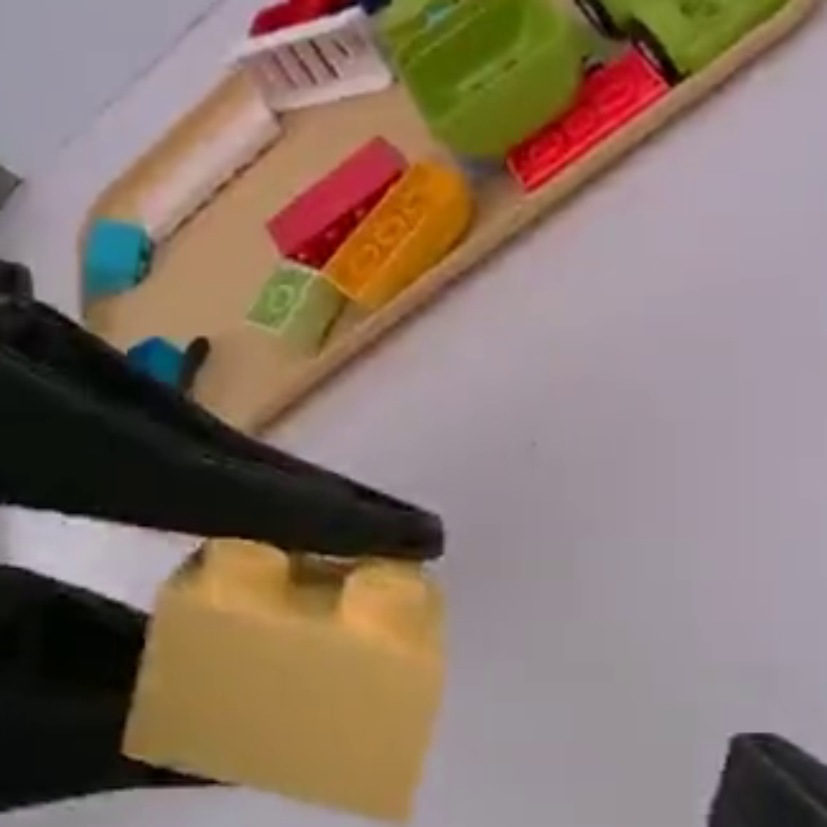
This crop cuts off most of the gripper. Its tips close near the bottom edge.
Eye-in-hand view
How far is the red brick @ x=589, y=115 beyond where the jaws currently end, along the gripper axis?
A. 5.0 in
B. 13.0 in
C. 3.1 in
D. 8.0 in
B
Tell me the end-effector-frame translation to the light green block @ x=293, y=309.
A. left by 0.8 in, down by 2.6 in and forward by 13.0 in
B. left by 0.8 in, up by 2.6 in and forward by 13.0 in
A
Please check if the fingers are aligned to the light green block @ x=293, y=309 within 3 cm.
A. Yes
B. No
B
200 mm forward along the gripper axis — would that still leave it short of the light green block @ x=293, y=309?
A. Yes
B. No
A
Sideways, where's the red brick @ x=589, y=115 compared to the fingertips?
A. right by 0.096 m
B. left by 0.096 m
A
